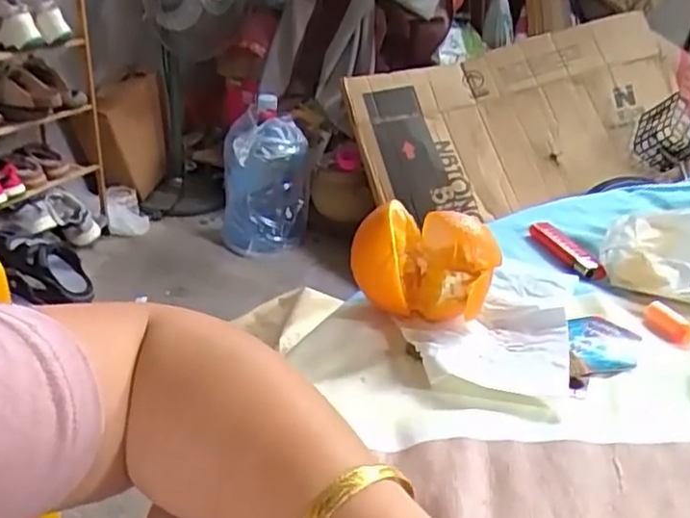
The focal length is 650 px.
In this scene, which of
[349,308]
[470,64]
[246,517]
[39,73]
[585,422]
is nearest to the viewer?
[246,517]

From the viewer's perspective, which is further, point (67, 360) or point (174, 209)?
point (174, 209)

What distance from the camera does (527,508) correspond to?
0.924 ft

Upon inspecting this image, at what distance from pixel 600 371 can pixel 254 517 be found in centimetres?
22.1

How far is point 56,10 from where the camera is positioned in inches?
80.28

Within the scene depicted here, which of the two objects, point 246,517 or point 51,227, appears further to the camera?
point 51,227

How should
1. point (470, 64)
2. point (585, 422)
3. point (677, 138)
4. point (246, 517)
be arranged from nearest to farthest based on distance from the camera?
point (246, 517) < point (585, 422) < point (677, 138) < point (470, 64)

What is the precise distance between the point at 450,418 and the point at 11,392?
0.196 m

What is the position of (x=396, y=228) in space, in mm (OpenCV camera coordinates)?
(33, -19, 407)

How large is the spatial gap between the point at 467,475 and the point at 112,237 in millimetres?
2326

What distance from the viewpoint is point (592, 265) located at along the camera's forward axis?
1.573ft

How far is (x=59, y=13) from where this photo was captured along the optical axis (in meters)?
2.038

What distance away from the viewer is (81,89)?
2.282m

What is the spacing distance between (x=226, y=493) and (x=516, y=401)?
0.161 meters

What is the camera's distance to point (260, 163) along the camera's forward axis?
2.184 metres

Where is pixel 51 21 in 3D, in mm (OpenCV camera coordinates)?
(-893, -725, 2060)

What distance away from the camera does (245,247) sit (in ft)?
7.785

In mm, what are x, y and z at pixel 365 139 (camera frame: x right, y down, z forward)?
(80, -462, 2520)

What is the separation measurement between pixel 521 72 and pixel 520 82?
0.046m

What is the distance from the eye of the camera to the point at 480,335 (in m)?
0.398

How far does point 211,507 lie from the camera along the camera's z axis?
0.825 feet

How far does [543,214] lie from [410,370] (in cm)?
27.3

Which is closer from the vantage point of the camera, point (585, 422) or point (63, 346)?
point (63, 346)
